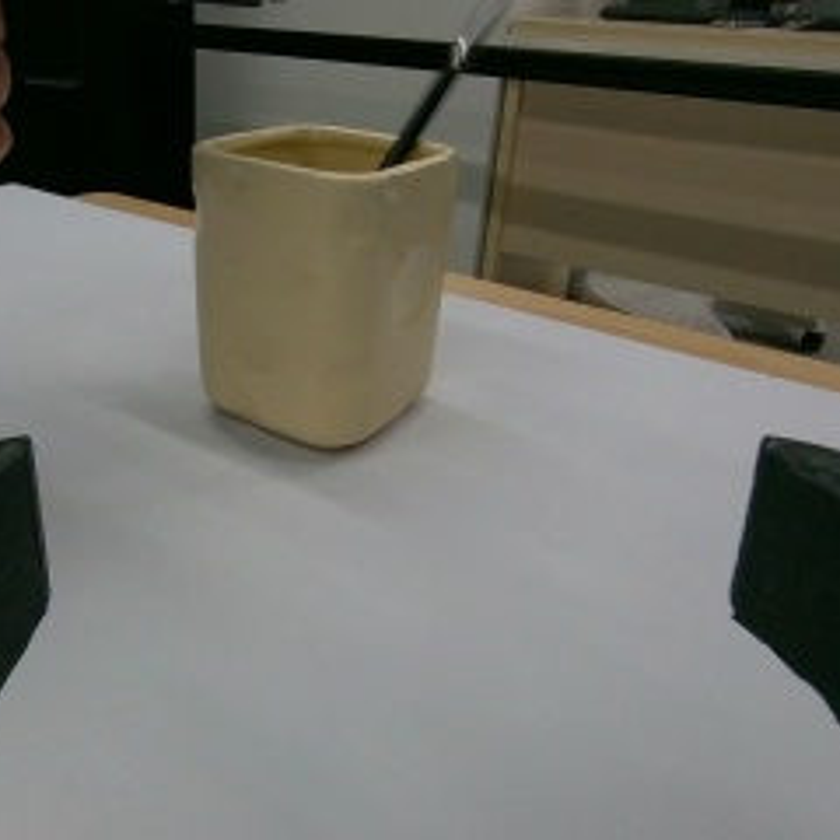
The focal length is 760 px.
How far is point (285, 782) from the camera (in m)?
0.177
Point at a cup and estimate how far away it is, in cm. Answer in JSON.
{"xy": [323, 232], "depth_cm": 25.4}
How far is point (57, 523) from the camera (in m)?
0.259
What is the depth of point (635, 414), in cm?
34.2
